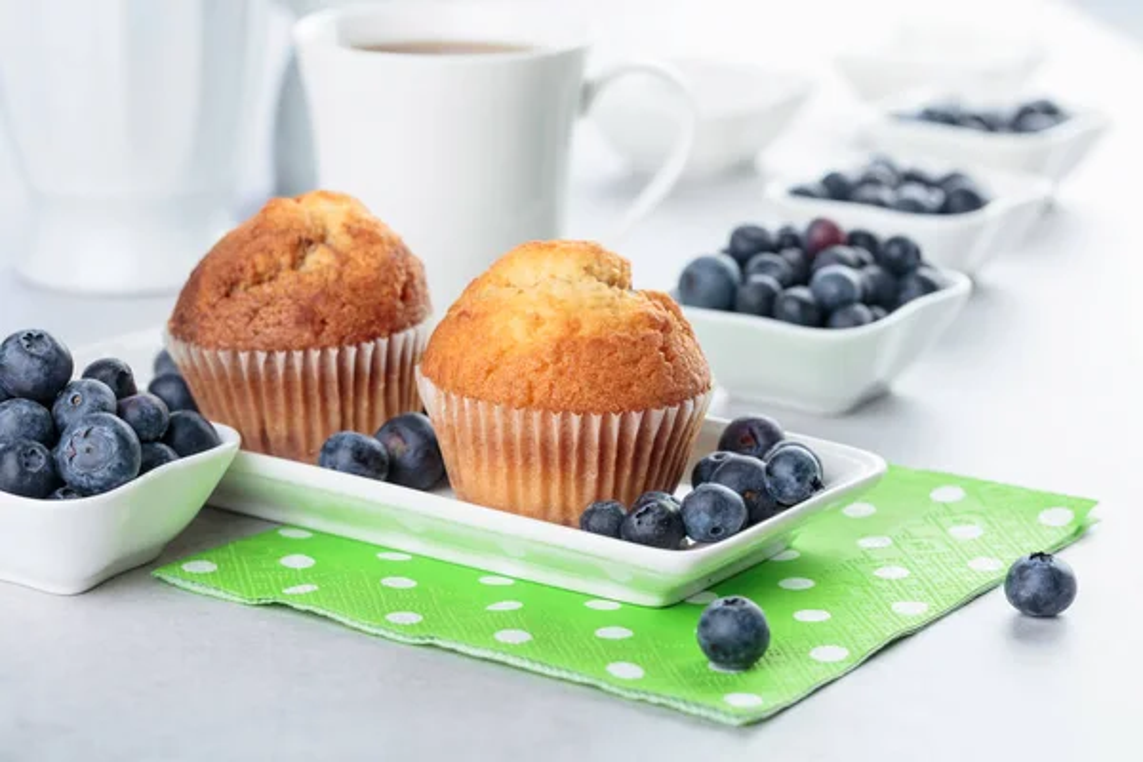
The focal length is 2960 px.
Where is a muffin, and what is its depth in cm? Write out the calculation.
Pixel: (562, 385)
Opposite edges: (421, 381), (707, 385)
Span in the image = sqrt((707 - 421)^2 + (385 - 381)^2) = 286 px
Actual span: about 7.2 cm
Depth = focal length * actual span / span in the image = 2960 * 7.2 / 286 = 74.5 cm
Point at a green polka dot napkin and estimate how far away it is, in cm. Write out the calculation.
Pixel: (658, 650)
Opposite edges: (170, 581), (1077, 536)
Span in the image = sqrt((1077 - 170)^2 + (581 - 536)^2) = 908 px
Actual span: about 22.0 cm
Depth = focal length * actual span / span in the image = 2960 * 22.0 / 908 = 71.7 cm
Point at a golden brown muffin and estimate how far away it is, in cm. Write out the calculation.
Pixel: (566, 336)
Opposite edges: (437, 328), (700, 351)
Span in the image = sqrt((700 - 437)^2 + (351 - 328)^2) = 264 px
Actual span: about 6.6 cm
Depth = focal length * actual span / span in the image = 2960 * 6.6 / 264 = 74.0 cm
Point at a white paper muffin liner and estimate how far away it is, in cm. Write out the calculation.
Pixel: (559, 452)
Opposite edges: (441, 448), (688, 456)
Span in the image = sqrt((688 - 441)^2 + (456 - 448)^2) = 247 px
Actual span: about 6.2 cm
Depth = focal length * actual span / span in the image = 2960 * 6.2 / 247 = 74.3 cm
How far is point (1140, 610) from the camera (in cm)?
72.4
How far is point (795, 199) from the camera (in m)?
1.009
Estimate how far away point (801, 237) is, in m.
0.931
